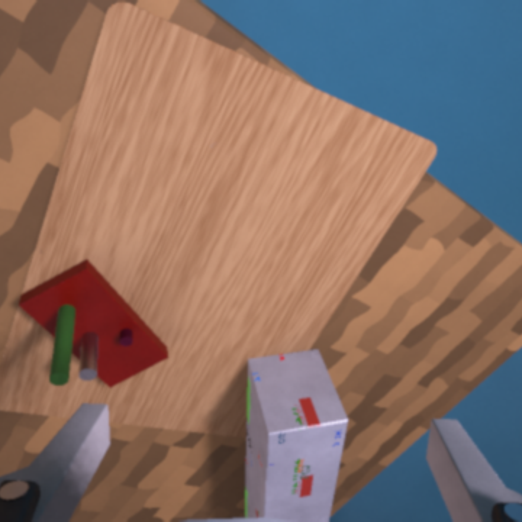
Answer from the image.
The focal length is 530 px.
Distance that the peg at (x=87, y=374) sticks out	3 cm
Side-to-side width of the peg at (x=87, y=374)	1 cm
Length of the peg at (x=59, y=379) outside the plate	6 cm
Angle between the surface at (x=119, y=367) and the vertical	90°
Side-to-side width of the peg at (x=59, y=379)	1 cm
